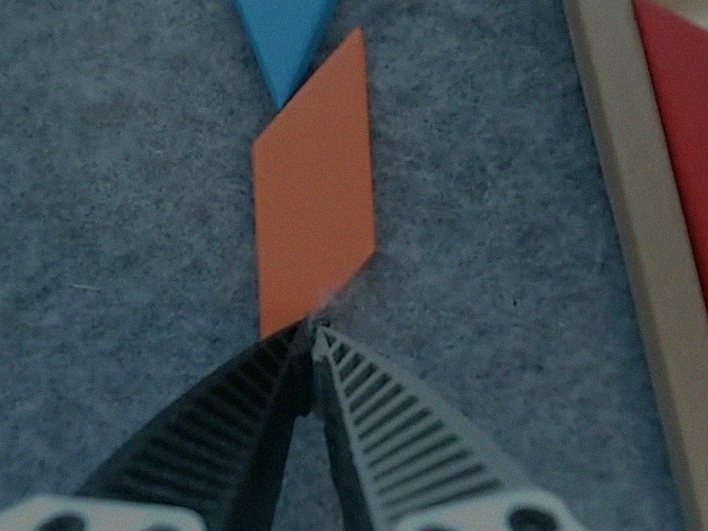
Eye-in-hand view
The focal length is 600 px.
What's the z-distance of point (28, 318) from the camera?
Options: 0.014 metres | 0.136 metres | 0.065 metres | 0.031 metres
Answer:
0.136 metres
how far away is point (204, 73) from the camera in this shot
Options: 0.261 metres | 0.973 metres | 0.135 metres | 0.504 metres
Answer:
0.135 metres
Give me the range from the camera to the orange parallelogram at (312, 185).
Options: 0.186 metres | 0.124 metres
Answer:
0.124 metres
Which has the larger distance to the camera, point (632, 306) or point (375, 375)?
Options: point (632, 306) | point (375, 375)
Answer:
point (632, 306)
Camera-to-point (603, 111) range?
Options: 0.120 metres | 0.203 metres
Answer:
0.120 metres
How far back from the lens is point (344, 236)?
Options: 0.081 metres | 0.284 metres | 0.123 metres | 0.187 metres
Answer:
0.123 metres
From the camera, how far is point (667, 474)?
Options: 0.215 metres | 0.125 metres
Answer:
0.125 metres
